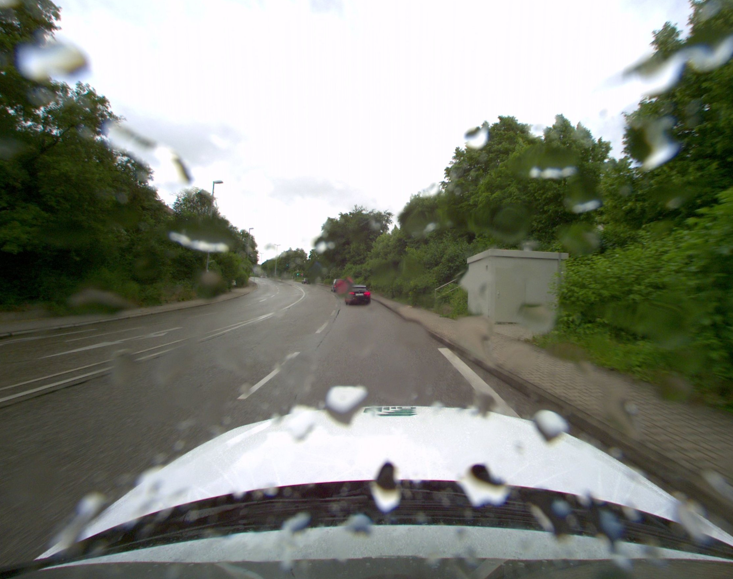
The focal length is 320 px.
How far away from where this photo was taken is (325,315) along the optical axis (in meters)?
16.3

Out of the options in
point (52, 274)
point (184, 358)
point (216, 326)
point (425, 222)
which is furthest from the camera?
point (425, 222)

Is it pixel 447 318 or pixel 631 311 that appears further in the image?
pixel 447 318

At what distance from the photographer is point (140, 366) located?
6.59 meters

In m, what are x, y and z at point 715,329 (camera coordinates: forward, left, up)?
(3.50, -4.08, -0.46)

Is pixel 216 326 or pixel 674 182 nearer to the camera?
pixel 674 182

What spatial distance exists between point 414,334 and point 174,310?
16853 mm

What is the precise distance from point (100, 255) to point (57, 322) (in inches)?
167

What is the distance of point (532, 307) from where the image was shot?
11.7 meters

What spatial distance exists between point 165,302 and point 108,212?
7.95 metres

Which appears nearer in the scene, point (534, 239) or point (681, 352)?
point (681, 352)

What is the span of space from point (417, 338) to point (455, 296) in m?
7.45

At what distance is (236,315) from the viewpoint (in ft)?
56.1

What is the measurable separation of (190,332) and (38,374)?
5018mm

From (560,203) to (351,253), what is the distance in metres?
53.1

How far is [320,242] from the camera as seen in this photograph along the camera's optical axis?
78648 millimetres

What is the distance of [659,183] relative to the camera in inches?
295

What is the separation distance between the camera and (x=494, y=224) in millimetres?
19947

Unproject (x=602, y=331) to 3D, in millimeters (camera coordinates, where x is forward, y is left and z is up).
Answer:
(5812, -4487, -781)

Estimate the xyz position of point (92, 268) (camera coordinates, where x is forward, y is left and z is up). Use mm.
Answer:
(18782, 15129, 1165)

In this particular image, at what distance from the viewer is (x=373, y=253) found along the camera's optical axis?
5956cm

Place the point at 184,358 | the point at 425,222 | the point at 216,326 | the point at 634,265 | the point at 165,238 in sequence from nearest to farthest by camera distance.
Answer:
the point at 634,265, the point at 184,358, the point at 216,326, the point at 165,238, the point at 425,222

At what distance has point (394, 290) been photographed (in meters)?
28.5
